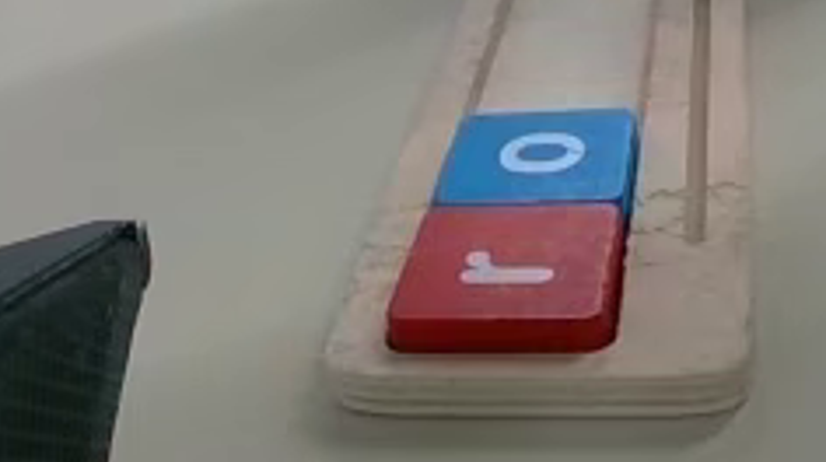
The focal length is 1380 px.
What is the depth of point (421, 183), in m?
0.242
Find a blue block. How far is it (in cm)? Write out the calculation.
Position in the image: (530, 152)
Endpoints: (451, 154), (636, 161)
Size in pixels = sqrt((636 - 451)^2 + (161 - 154)^2) = 185 px
Real size ≈ 3.2 cm
Depth = focal length * real size / size in pixels = 1380 * 3.2 / 185 = 23.9 cm
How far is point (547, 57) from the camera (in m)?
0.285
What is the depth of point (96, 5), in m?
0.356
